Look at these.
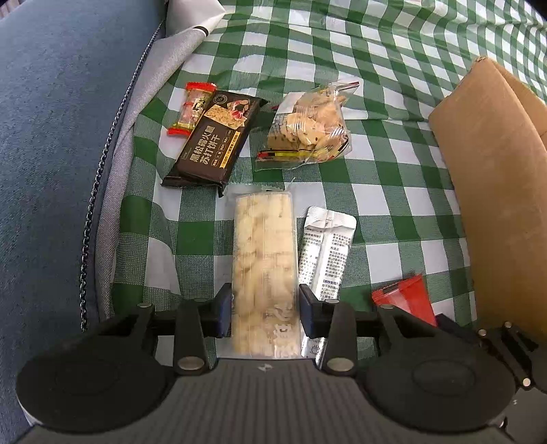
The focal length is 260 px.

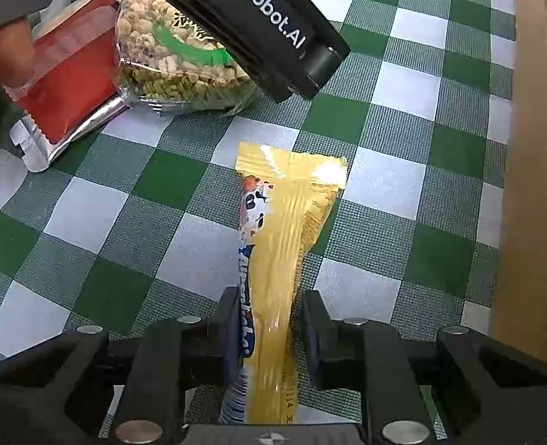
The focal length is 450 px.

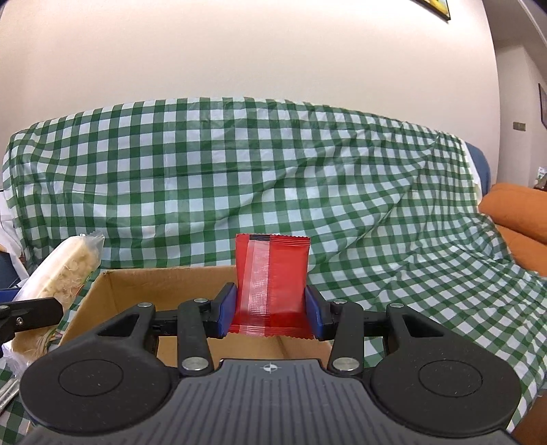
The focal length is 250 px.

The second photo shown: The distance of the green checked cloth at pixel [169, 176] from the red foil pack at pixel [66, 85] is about 8.0 cm.
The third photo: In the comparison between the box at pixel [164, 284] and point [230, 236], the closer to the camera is the box at pixel [164, 284].
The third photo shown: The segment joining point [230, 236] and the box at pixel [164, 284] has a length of 26.6 cm.
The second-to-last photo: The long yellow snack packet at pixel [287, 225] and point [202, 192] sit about 7.9 cm from each other.
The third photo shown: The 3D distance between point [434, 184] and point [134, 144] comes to 97.9 cm.
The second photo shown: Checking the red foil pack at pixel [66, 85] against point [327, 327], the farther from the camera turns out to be the red foil pack at pixel [66, 85].
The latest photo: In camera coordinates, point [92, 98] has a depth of 58.1 cm.
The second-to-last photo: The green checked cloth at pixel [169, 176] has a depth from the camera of 20.2 cm.
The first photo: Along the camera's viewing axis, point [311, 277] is 18.2 cm out.
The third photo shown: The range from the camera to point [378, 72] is 81.0 cm.
